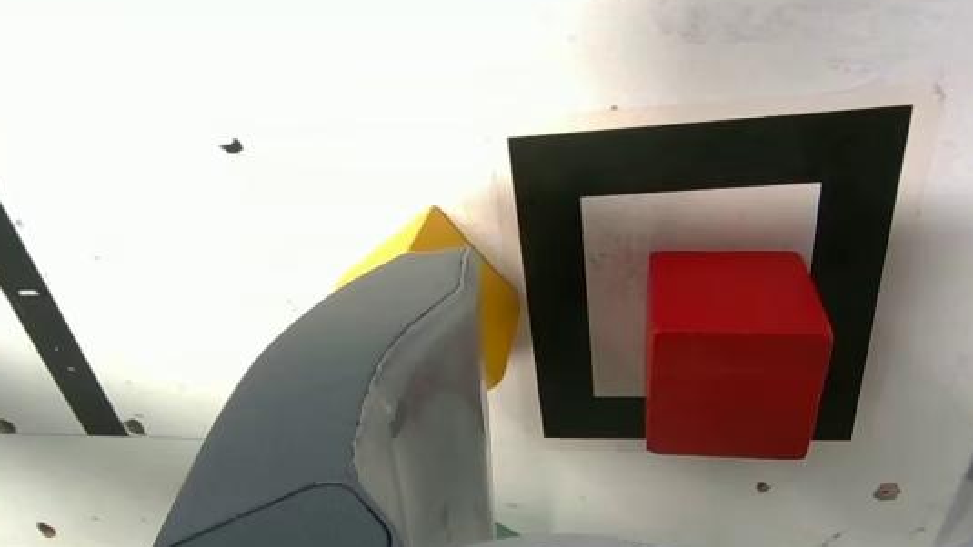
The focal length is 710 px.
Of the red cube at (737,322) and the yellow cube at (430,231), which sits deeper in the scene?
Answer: yellow cube
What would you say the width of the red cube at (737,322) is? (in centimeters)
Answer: 4.1
